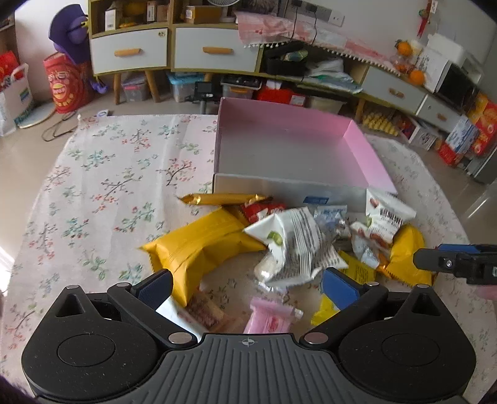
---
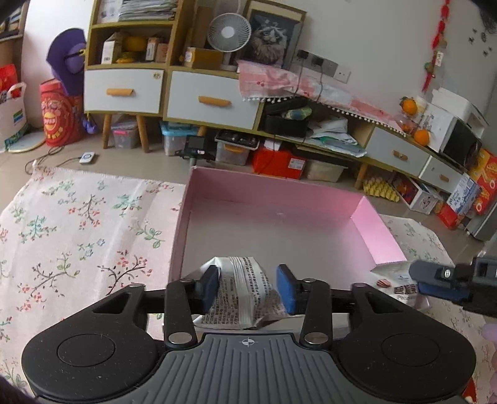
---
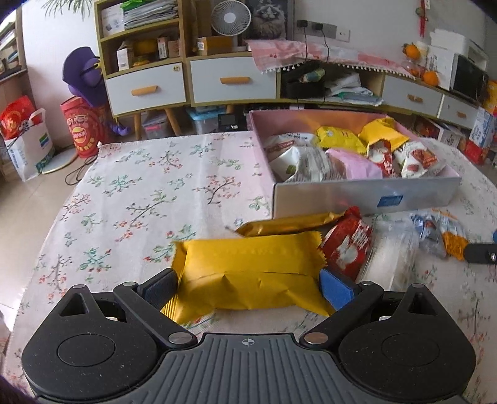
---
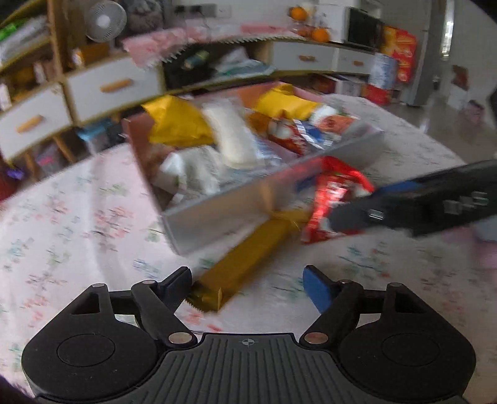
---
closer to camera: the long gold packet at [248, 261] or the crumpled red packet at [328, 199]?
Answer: the long gold packet
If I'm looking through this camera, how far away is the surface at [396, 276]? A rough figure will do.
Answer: 15 cm
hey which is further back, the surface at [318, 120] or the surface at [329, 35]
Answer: the surface at [329, 35]
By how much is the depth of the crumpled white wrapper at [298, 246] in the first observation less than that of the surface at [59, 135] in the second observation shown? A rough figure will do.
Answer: 62 cm
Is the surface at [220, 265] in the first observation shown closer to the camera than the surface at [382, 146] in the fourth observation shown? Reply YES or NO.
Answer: YES
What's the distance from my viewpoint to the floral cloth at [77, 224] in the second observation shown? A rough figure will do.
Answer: 21 cm
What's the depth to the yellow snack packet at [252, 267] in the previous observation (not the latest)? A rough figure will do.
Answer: 13 cm
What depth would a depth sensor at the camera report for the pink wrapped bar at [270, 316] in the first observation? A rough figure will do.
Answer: 18 cm
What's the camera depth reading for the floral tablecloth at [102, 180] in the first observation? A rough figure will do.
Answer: 26 cm
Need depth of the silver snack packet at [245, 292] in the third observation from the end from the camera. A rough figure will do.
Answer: 14 cm
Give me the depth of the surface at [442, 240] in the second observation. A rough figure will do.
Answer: 106 cm
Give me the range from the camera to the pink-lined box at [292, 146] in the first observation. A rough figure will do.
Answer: 36 cm
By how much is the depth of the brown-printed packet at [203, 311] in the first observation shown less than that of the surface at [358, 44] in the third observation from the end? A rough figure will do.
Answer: 68 cm
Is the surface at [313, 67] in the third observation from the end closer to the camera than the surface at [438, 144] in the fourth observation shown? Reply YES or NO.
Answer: NO
